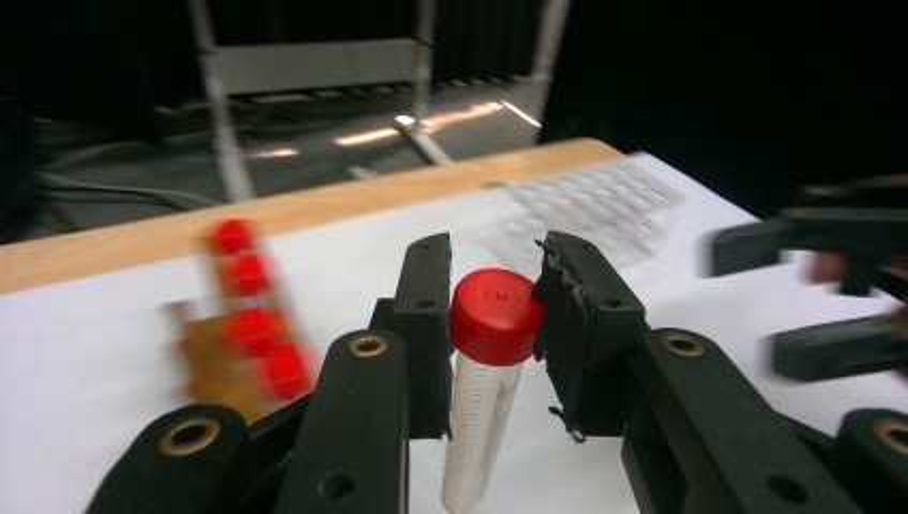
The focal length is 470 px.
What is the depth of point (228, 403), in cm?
28.4
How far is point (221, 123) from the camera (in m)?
1.57
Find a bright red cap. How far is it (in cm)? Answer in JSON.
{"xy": [251, 270], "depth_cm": 21.1}
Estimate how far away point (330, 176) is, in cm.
168.0
